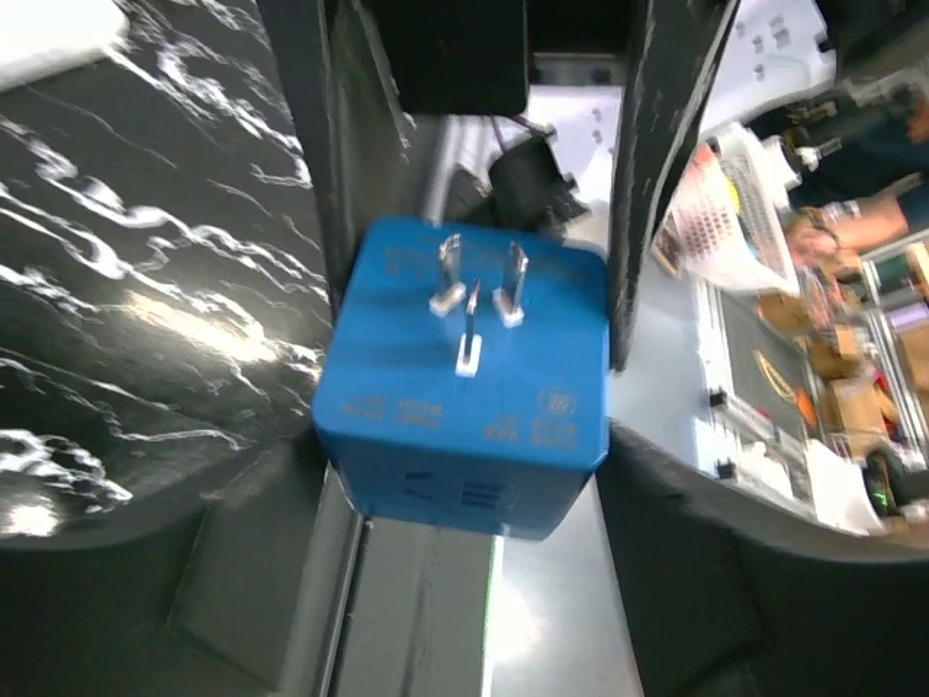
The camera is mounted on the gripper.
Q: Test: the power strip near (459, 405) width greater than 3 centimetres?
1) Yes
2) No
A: 1
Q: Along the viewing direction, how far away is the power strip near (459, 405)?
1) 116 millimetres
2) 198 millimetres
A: 1
